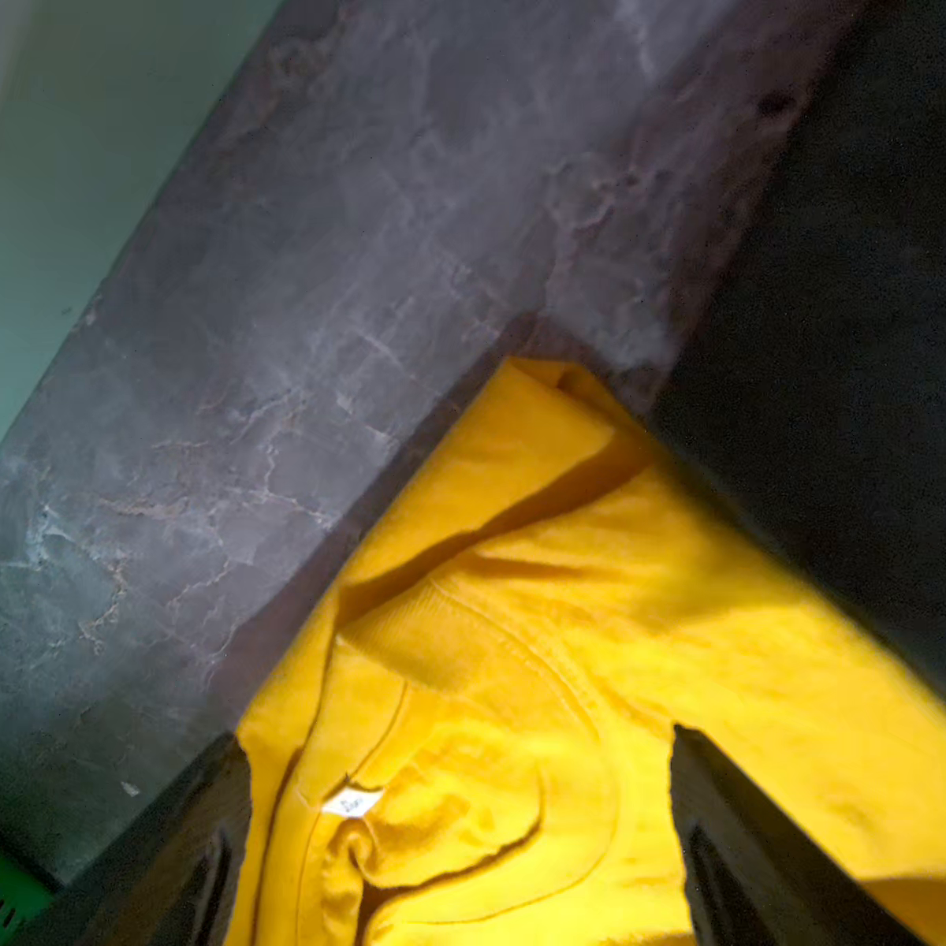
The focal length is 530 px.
What would it take, sideways and vertically, for the arm to point at the yellow shirt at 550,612 in millimetres?
19mm right and 15mm up

How distant is the white paper label from the gripper fingertips in millimetres?
roughly 75mm

Along the line the hand is pointing, how far ahead of the fingertips does the yellow shirt lie in millimetres?
roughly 21mm

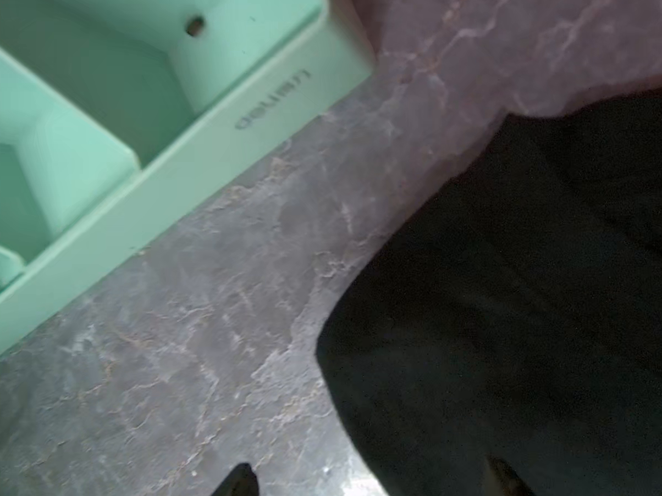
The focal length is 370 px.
What would it take, sideways and vertically, for the arm to point at the black t-shirt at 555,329 in millimetres?
59mm right and 22mm up

Along the line the hand is pointing, how far ahead of the fingertips does the black t-shirt lie in millimetres?
roughly 34mm

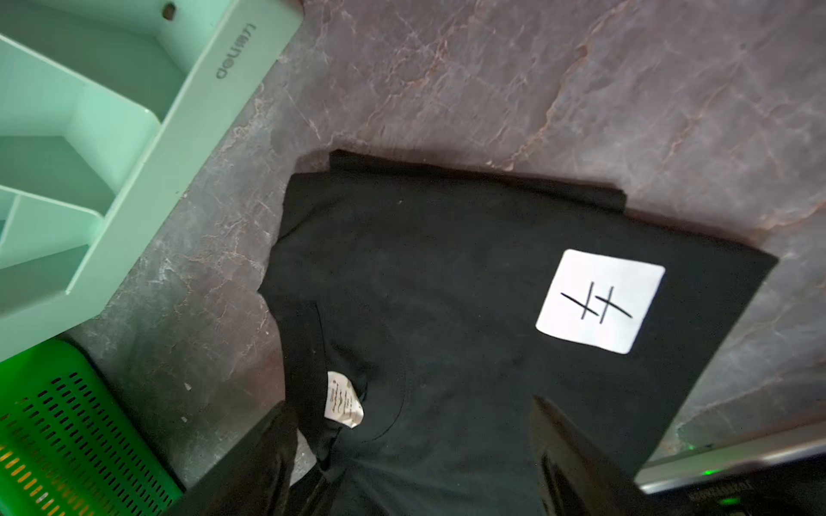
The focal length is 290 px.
What would it take, sideways and vertically, for the arm to point at the white paper label at 603,289 in millimetres?
104mm right and 3mm up

Along the line the hand is pointing, how far ahead of the fingertips does the white paper label at 603,289 lie in millimetres?
roughly 69mm

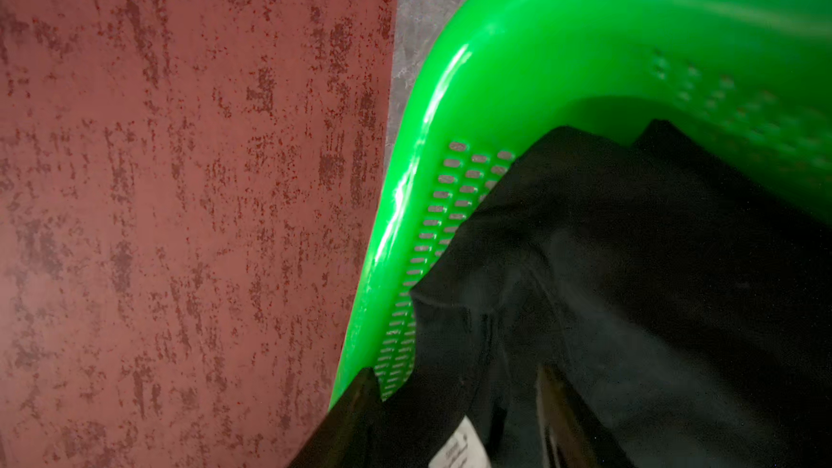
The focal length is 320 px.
What would it take, sideways and vertically, for the arm to point at the white paper label in millimetres?
2mm right and 74mm down

Along the line the hand is pointing, how far ahead of the fingertips does the white paper label lie in millimetres?
roughly 18mm

